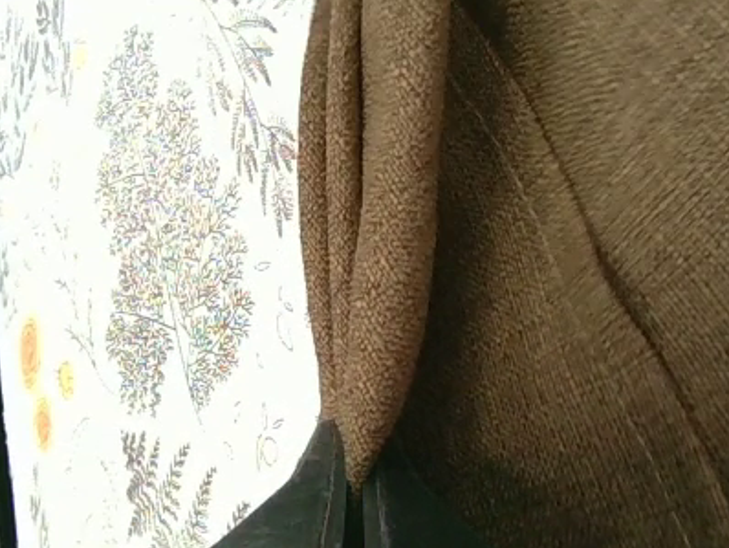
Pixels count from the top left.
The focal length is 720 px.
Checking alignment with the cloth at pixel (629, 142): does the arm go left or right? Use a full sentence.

To center on the cloth at pixel (629, 142), the arm must translate right.

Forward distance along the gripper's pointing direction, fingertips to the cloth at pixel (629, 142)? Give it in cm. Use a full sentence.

The fingertips would draw even with the cloth at pixel (629, 142) after a forward move of 1 cm.

